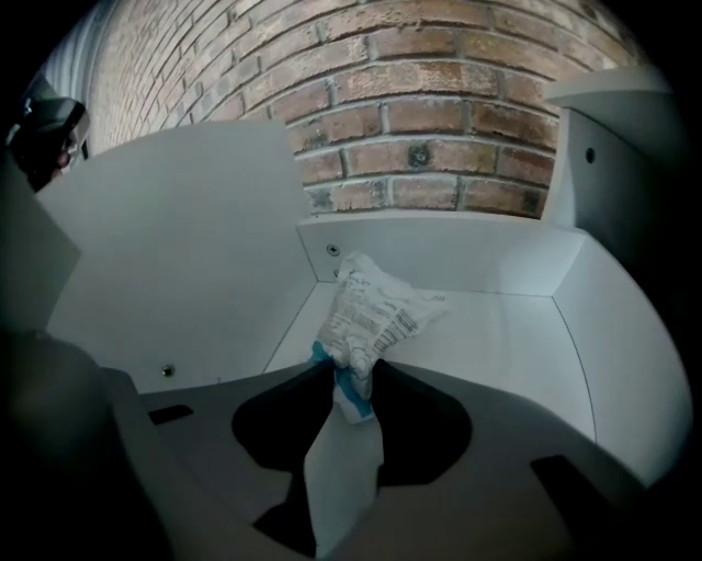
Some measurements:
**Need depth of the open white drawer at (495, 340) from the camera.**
10.9 cm

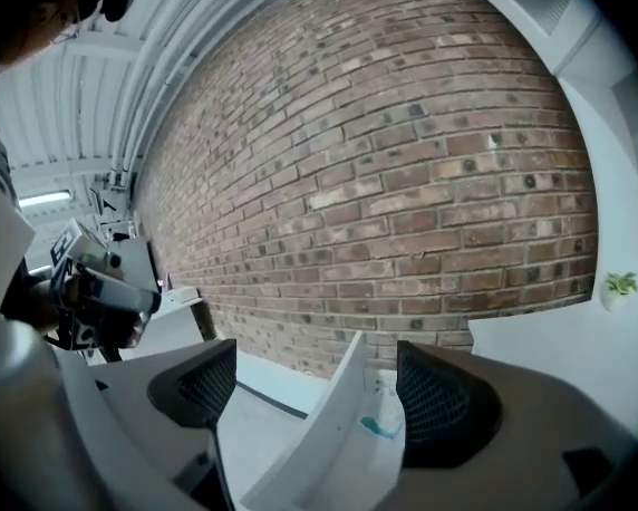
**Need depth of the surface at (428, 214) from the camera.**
38.6 cm

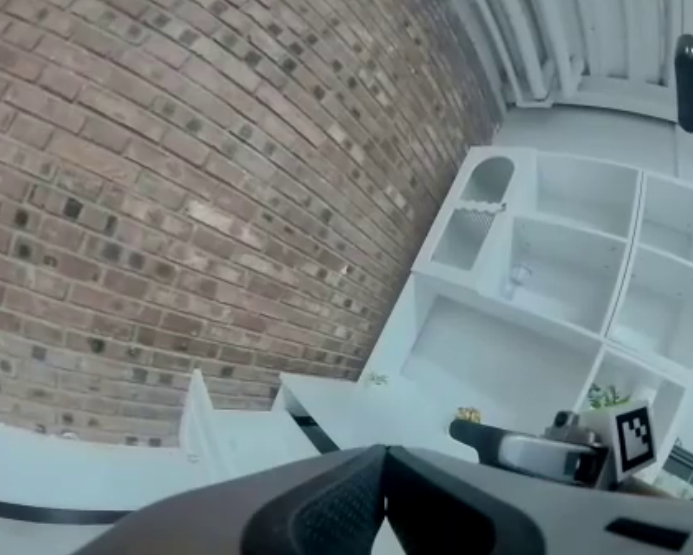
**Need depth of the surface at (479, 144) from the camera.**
128.7 cm

